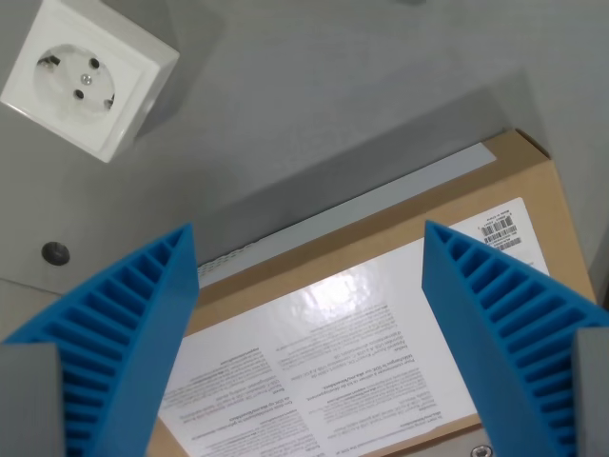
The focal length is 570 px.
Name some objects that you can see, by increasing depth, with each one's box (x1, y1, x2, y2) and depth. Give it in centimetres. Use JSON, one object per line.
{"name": "brown cardboard box", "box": [147, 131, 595, 457], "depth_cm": 30.1}
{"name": "white power socket", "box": [0, 0, 179, 162], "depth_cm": 30.3}

